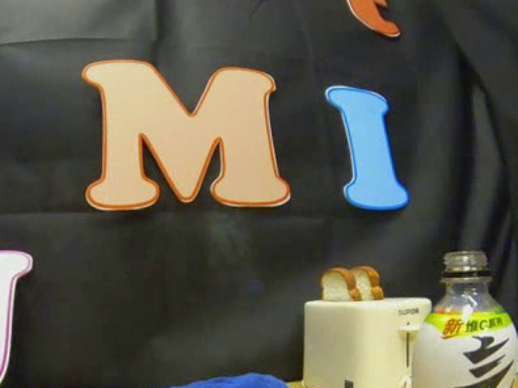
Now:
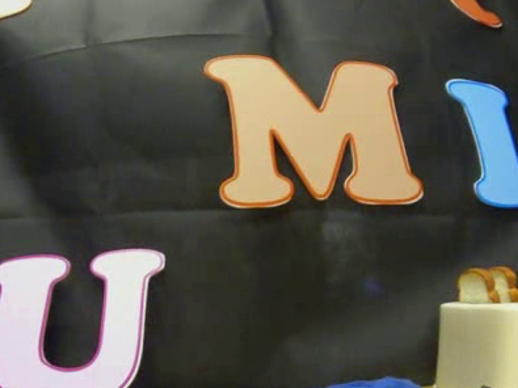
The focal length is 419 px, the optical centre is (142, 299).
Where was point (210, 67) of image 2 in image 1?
[88, 71]
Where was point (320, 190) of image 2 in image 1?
[186, 193]
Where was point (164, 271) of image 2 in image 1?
[32, 273]
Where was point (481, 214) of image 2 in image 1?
[352, 216]
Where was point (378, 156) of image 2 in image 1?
[246, 160]
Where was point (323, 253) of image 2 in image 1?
[189, 254]
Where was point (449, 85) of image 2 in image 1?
[329, 92]
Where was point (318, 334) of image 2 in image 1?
[182, 333]
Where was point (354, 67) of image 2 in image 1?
[233, 73]
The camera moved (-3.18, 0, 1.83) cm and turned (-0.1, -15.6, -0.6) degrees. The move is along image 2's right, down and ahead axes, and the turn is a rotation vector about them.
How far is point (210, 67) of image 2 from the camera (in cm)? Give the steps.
Match in image 1: (88, 71)
Lens distortion: too large to triangulate
Depth by eye ≈ 63.8 cm
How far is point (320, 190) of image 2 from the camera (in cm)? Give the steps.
Match in image 1: (186, 193)
Lens distortion: too large to triangulate
Depth by eye ≈ 62.3 cm
